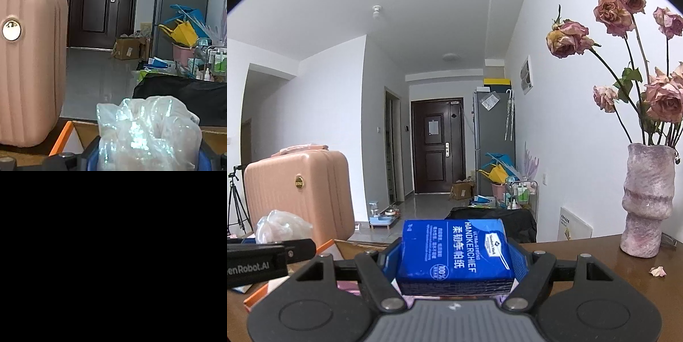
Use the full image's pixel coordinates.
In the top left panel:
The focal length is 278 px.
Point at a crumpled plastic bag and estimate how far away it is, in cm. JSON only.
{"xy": [148, 153], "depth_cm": 11.5}
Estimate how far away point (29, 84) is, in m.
0.32
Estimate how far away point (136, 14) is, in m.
4.51
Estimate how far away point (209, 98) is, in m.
1.14
